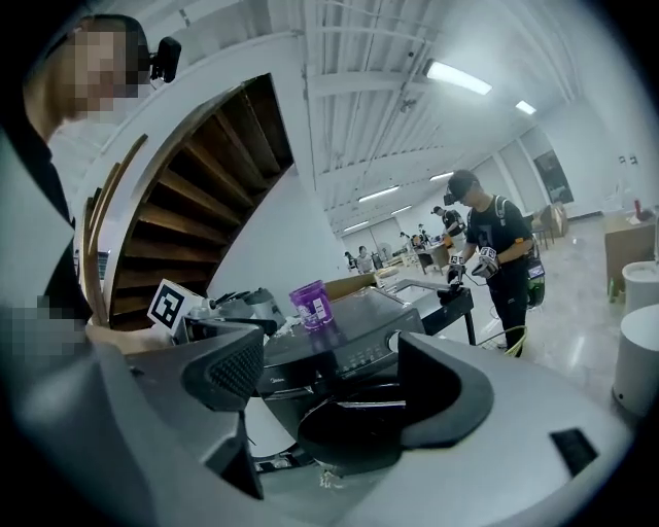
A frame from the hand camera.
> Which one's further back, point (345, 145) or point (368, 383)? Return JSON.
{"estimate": "point (345, 145)"}
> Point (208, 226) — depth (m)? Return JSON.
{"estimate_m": 1.36}
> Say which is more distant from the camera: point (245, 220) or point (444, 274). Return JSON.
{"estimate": "point (444, 274)"}
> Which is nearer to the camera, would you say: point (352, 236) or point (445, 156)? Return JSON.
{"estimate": "point (445, 156)"}
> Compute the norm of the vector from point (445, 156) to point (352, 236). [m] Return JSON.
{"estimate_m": 3.69}
